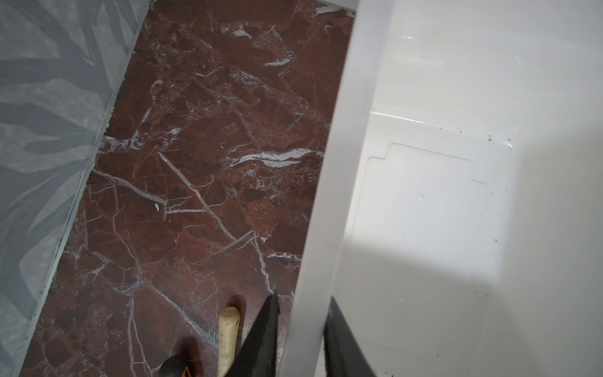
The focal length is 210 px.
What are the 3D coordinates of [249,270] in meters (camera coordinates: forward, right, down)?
(0.252, -0.060, 0.092)

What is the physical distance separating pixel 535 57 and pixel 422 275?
0.19m

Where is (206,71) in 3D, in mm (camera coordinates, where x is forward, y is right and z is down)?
(266, -119, -137)

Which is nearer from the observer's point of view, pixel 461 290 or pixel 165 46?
pixel 461 290

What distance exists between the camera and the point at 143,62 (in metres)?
0.27

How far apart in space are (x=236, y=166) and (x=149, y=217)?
12.4 cm

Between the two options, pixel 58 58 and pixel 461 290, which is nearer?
pixel 461 290

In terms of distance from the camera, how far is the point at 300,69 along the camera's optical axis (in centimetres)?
25.9

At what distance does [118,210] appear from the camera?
0.27 meters

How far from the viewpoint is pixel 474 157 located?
222mm

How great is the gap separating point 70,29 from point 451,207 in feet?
1.60

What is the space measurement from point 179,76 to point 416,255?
34.6 cm

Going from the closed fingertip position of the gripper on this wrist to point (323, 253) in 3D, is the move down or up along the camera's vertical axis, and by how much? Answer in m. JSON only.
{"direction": "up", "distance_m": 0.029}

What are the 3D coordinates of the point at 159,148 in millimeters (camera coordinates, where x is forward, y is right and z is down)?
(265, -177, -46)

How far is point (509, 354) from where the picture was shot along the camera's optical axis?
0.602 feet

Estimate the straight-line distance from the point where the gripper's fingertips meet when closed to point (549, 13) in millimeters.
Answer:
172

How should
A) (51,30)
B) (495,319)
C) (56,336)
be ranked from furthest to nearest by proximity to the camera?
(56,336) → (51,30) → (495,319)

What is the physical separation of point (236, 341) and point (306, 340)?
0.21 meters

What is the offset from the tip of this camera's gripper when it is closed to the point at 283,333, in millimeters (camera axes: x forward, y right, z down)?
(151, -19, 107)

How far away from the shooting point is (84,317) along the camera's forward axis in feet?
0.86

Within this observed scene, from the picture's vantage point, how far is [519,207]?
202mm

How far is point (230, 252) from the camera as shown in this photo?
0.835ft

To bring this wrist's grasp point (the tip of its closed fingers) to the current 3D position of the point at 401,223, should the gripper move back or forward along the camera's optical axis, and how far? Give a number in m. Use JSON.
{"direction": "forward", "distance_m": 0.139}

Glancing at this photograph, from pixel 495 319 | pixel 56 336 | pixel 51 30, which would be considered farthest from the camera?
pixel 56 336

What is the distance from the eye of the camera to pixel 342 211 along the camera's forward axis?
0.08 meters

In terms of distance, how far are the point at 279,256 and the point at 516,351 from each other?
0.745ft

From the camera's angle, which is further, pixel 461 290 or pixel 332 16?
pixel 332 16
